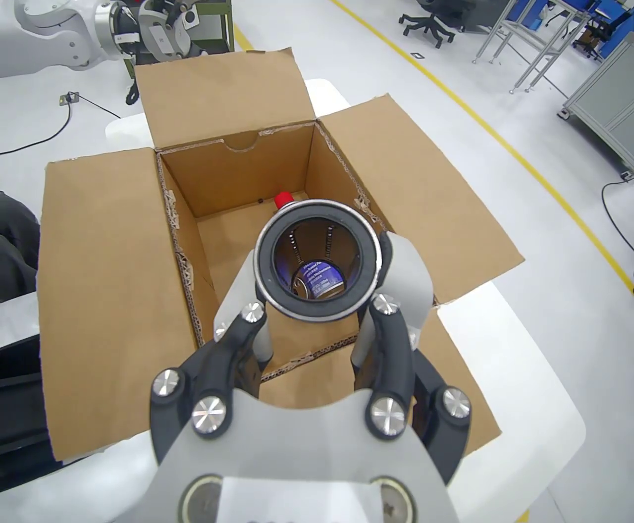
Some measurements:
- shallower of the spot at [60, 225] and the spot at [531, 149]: The spot at [60, 225]
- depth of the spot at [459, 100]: 1983mm
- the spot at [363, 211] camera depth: 306mm
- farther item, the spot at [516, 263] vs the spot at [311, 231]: The spot at [516, 263]
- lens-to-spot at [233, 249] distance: 410mm
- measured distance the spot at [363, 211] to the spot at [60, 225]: 330mm
